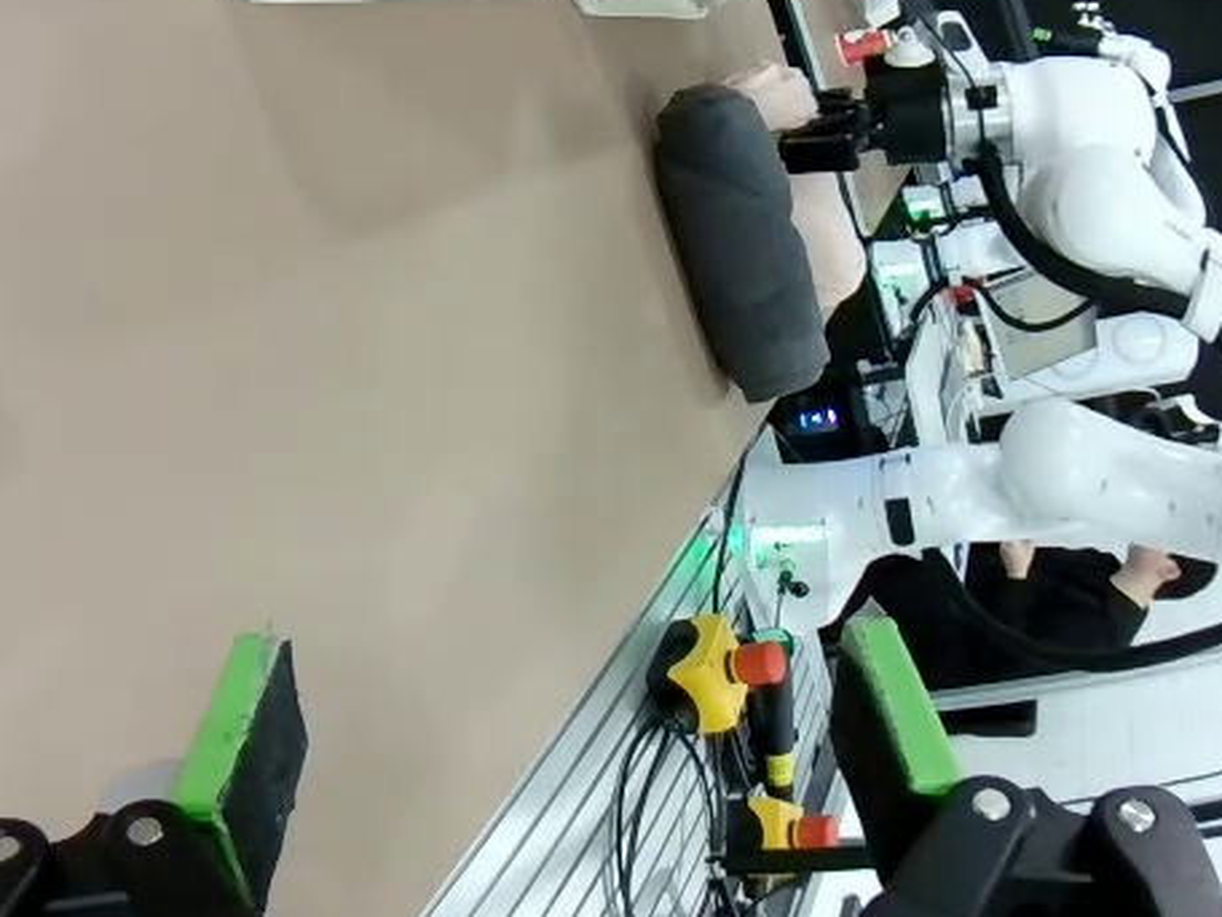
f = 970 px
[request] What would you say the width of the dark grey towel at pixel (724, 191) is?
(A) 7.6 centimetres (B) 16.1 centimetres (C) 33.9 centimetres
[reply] A
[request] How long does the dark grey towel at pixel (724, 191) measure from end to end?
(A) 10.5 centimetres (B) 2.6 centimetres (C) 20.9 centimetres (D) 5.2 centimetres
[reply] C
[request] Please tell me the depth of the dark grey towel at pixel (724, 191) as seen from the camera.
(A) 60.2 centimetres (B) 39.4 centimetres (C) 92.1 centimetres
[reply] A
